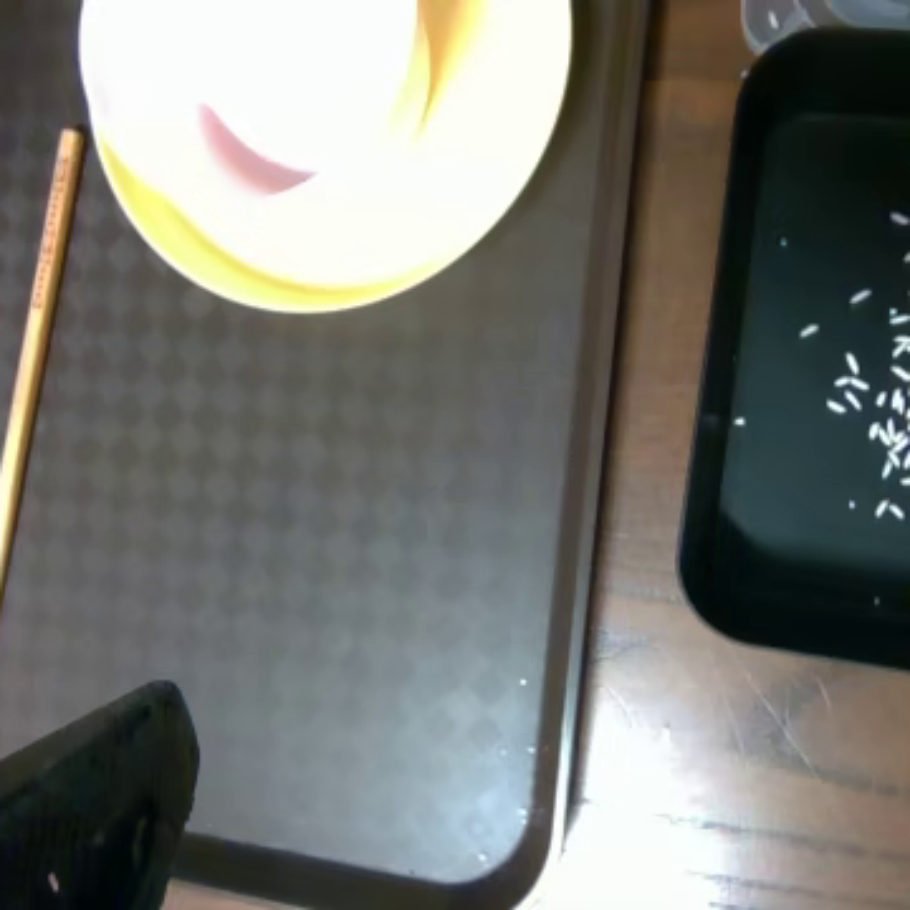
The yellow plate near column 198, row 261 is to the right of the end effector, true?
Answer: no
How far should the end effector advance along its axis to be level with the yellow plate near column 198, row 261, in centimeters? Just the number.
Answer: 23.4
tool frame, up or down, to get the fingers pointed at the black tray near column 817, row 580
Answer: down
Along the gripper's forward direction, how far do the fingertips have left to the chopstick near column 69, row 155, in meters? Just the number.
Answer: 0.273
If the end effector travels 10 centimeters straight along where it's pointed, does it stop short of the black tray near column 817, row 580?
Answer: yes
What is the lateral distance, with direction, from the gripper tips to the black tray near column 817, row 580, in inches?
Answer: right: 3.1
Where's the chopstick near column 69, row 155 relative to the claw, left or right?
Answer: left
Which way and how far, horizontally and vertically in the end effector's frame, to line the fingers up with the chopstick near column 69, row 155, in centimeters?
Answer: left: 20.8 / up: 4.4
